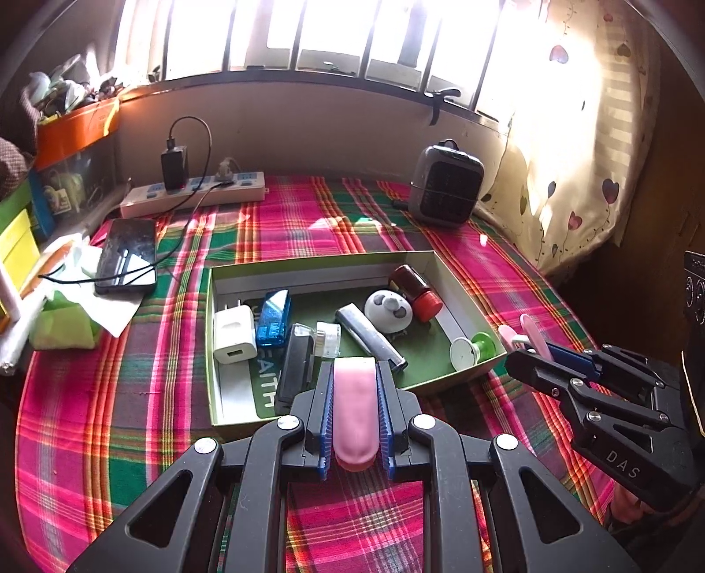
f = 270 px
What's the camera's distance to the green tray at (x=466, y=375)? about 20 cm
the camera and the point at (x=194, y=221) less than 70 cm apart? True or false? true
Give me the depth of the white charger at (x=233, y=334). about 19 cm
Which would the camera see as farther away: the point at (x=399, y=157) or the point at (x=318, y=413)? the point at (x=399, y=157)
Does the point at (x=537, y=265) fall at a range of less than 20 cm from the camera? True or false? false
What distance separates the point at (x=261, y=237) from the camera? about 32 cm
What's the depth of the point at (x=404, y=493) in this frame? about 15 cm
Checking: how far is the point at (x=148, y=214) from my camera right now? about 32 cm
